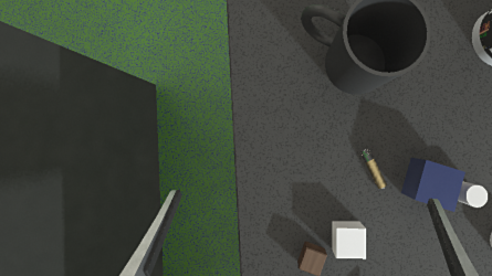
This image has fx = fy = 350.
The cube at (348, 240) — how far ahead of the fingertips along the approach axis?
11.1cm
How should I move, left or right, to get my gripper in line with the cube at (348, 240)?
Right
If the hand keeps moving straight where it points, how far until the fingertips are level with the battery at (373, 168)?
17.1cm
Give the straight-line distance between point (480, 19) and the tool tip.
34.2cm
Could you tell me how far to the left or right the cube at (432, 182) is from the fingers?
12.4cm right
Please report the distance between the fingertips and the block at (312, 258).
23.1cm
